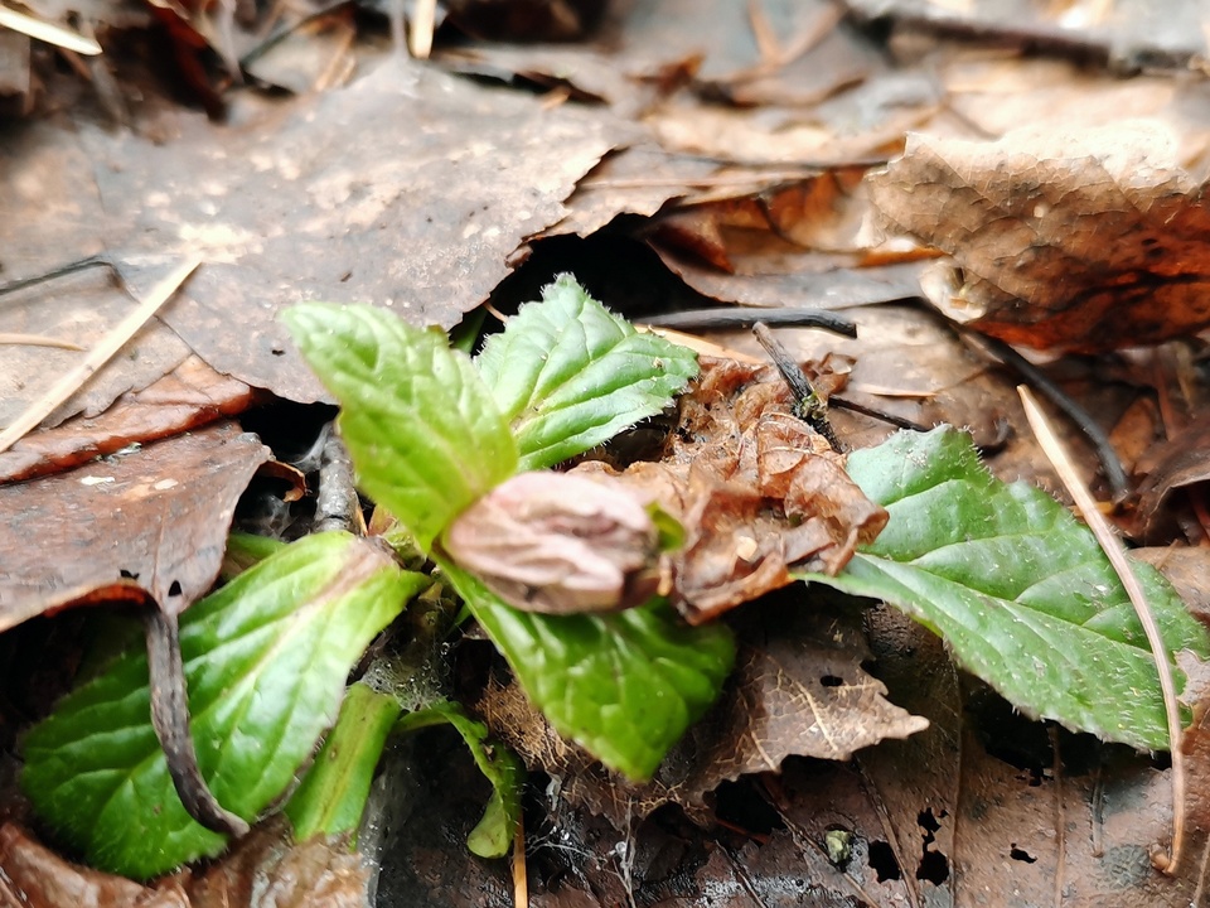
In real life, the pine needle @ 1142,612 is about 4 centimeters long.
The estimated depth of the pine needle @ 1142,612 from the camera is 9 centimeters.
